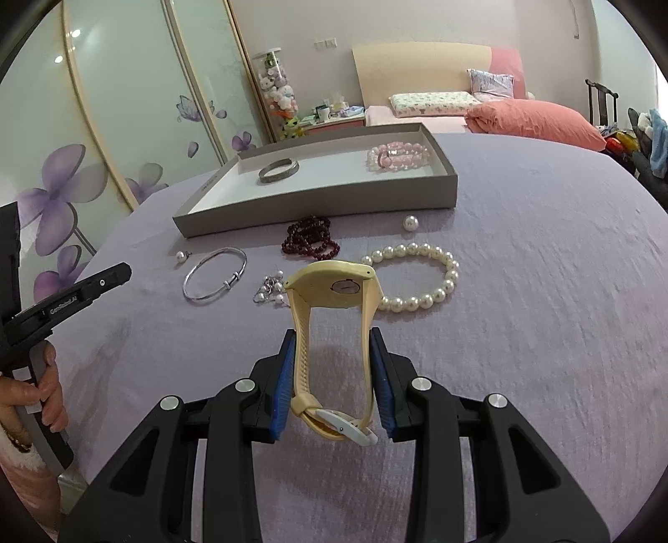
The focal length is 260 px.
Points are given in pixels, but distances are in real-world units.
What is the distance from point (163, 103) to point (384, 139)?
130.9 cm

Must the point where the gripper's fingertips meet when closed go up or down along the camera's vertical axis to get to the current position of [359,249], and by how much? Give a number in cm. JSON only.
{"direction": "up", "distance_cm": 5.4}

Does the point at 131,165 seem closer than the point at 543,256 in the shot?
No

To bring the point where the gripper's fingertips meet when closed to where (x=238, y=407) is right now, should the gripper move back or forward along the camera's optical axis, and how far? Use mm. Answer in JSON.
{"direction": "back", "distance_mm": 65}

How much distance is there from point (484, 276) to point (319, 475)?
6.45 inches

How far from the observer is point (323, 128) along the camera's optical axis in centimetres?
176.9

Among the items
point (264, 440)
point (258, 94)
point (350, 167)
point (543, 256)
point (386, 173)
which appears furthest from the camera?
point (258, 94)

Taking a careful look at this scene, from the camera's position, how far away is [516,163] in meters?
0.271

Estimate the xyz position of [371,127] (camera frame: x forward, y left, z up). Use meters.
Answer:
(0.361, -0.060, 0.227)

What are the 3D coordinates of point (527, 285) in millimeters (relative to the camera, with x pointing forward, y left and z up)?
(146, -138, -10)

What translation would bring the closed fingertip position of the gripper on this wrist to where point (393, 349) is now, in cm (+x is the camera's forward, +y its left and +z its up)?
(1.4, -3.4, -0.9)

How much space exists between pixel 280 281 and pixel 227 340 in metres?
0.063

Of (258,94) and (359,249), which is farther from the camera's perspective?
(258,94)

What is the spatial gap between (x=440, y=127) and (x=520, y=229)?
141.8 centimetres

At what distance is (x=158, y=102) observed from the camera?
2.895 ft

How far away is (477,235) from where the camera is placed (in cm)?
19.2

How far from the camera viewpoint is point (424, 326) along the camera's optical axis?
0.487 feet

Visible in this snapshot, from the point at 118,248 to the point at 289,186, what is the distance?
37.8 centimetres

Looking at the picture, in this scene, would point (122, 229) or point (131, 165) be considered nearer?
point (122, 229)

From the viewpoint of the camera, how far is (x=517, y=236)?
7.10 inches

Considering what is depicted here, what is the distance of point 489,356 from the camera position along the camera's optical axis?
123mm

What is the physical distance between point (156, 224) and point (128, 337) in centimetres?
26.4

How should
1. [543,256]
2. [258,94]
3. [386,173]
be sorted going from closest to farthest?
[543,256] < [386,173] < [258,94]

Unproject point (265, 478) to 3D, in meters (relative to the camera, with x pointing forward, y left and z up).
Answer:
(0.102, 0.036, -0.111)

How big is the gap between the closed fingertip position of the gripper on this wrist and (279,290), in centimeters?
8.1

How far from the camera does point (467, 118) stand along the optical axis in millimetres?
1185

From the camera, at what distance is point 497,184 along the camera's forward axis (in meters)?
0.240
